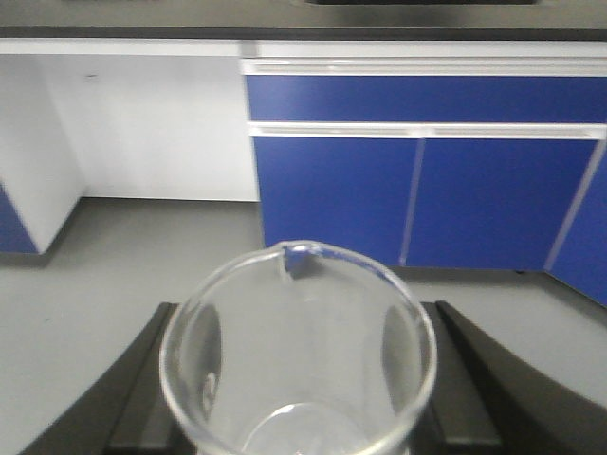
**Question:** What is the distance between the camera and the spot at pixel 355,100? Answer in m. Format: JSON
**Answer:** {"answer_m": 1.004}

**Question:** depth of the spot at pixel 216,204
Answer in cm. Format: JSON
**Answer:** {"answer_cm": 166.9}

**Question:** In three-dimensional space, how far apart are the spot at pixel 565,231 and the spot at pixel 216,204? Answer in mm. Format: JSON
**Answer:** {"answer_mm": 1083}

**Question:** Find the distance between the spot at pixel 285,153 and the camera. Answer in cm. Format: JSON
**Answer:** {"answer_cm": 110.3}

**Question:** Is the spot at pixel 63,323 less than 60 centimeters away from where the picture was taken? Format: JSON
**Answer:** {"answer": false}

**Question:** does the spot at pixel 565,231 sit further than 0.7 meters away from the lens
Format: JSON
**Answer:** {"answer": true}

